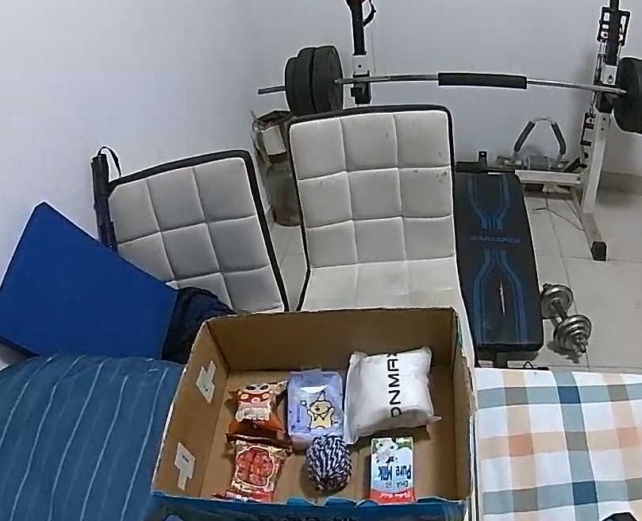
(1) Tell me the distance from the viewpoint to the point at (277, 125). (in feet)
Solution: Approximately 6.7 ft.
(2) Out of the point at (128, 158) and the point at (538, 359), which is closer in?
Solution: The point at (128, 158) is nearer.
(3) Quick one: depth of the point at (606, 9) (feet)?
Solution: I'd say 4.7 ft.
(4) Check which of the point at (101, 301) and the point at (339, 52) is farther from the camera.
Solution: Probably the point at (339, 52).
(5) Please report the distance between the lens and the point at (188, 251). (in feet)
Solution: About 3.9 ft from the camera.
